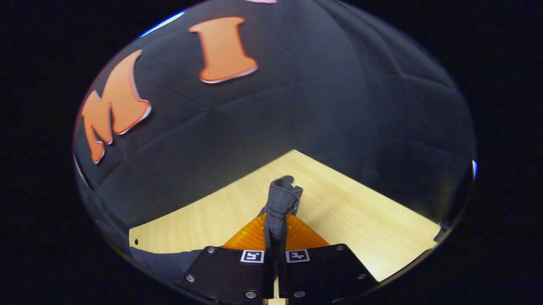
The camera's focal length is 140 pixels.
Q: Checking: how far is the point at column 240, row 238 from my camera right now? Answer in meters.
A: approximately 0.087 m
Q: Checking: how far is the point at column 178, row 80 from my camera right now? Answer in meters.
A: approximately 0.196 m
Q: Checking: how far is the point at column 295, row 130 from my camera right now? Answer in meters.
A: approximately 0.449 m
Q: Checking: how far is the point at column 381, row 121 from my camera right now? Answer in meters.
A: approximately 0.443 m
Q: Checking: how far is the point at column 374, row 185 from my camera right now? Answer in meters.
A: approximately 0.573 m
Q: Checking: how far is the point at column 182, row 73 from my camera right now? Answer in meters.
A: approximately 0.191 m
